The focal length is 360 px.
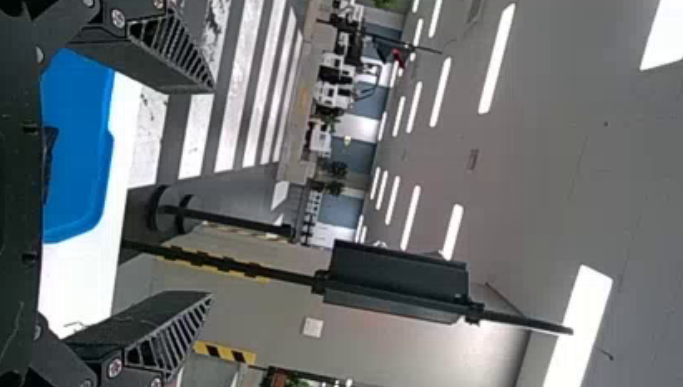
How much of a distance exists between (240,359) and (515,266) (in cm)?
228.8

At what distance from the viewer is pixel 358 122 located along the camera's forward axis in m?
11.15

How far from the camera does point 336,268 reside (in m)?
1.80

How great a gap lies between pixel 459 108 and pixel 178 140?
13.877 ft

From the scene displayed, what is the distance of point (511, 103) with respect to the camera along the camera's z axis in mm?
3757

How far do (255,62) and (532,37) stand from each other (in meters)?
2.90

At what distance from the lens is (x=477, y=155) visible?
434.3 cm

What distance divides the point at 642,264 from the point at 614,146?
780mm

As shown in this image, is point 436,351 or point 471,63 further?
point 471,63

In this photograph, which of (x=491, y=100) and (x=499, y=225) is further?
(x=491, y=100)

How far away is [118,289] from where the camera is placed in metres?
2.11

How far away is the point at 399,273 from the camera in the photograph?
1.82m

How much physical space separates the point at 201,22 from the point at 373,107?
9.01 meters

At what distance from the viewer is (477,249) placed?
3.75 meters

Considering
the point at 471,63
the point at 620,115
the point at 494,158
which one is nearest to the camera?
the point at 620,115

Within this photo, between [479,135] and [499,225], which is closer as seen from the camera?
[499,225]

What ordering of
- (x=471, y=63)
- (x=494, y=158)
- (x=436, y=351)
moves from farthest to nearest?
(x=471, y=63), (x=494, y=158), (x=436, y=351)

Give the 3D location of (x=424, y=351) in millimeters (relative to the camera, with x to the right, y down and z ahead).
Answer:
(599, 1139, 2576)

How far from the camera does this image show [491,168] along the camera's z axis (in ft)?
12.72

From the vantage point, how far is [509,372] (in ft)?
8.52

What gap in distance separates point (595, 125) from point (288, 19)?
158.84 inches

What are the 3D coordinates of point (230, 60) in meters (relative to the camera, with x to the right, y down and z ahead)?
(-0.963, -1.154, 3.109)

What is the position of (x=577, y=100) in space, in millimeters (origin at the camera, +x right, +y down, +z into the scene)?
(1771, -700, 2660)
